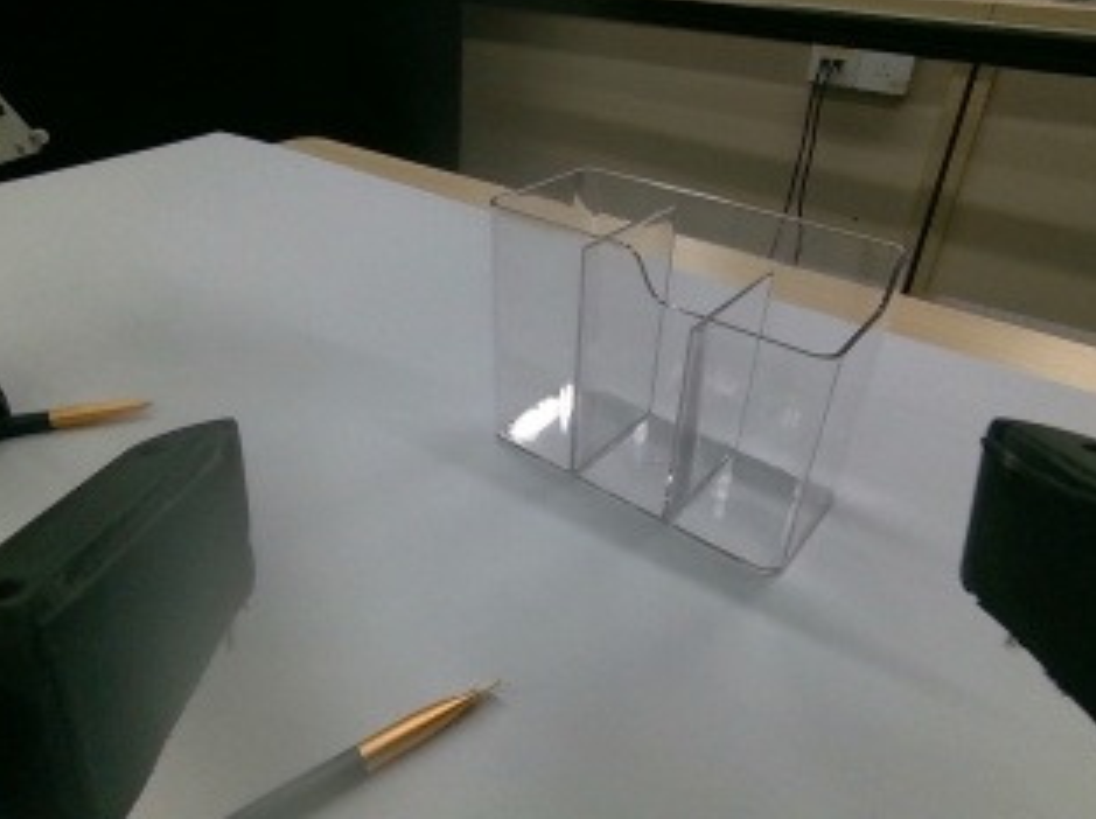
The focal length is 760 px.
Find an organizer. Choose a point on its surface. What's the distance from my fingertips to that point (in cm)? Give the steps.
Where the fingertips would meet: at (594, 440), depth: about 11.2 cm
Organizer: at (667, 393), depth: about 24.7 cm
Ahead = object depth - fingertip depth = 24.7 - 11.2 = 13.5 cm
Right of the fingertips: about 3.4 cm
Down from the fingertips: about -0.7 cm
Total distance = sqrt(ahead^2 + right^2 + down^2) = sqrt(13.5^2 + 3.4^2 + (-0.7)^2) = 13.9 cm
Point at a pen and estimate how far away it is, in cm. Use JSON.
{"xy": [407, 733], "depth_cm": 19.9}
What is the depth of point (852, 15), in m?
0.995
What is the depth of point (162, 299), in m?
0.421
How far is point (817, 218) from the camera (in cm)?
150.8
